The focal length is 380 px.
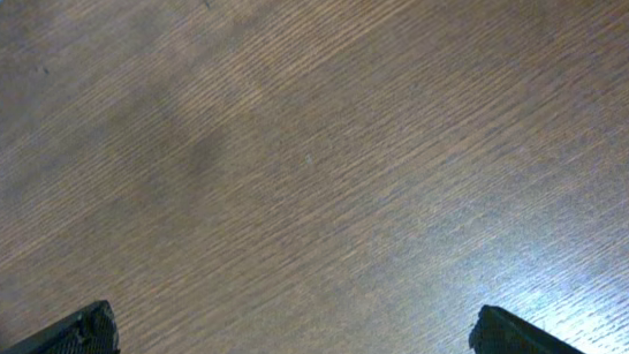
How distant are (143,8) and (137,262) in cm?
15.8

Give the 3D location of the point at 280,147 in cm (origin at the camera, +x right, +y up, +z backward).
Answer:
(-2.1, 1.8, -22.3)

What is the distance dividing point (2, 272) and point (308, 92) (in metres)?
0.222

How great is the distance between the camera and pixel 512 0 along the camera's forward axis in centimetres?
22.5

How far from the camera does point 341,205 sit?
0.221 meters

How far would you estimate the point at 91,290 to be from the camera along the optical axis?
221 millimetres

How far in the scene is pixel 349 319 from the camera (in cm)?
21.8

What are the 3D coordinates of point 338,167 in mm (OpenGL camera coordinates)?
(14, 5, -222)

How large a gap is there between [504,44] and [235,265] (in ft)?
0.670

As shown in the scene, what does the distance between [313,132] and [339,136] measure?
0.050 ft

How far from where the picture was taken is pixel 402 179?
0.221 meters

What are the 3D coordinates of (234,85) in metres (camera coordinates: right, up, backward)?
(-0.049, 0.055, -0.226)

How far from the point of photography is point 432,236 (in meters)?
0.219

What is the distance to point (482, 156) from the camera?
221 millimetres

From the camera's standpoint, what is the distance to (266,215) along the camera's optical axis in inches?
8.72

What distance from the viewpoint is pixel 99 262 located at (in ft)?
0.727

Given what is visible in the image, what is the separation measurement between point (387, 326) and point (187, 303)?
120 mm

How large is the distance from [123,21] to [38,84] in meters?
0.068
